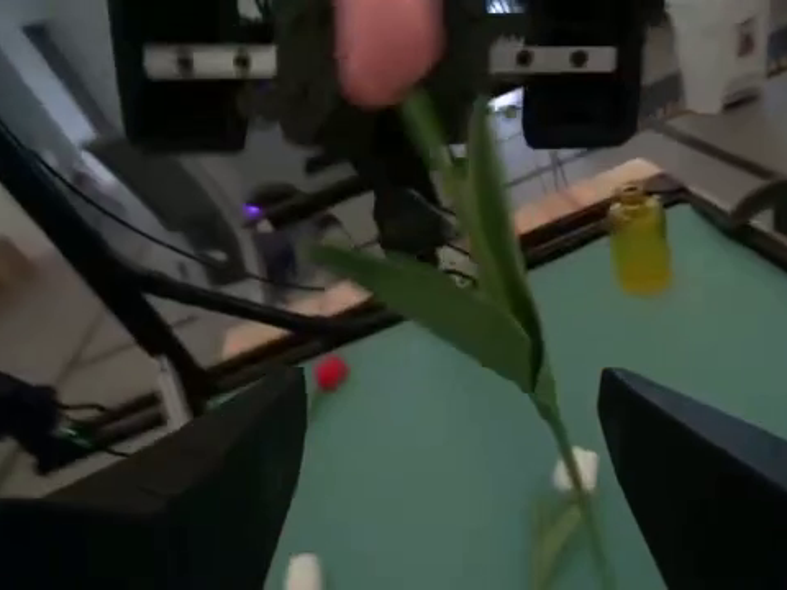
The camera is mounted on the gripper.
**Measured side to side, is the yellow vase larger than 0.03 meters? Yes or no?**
yes

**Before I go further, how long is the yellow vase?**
0.127 meters

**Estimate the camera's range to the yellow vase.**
0.586 meters

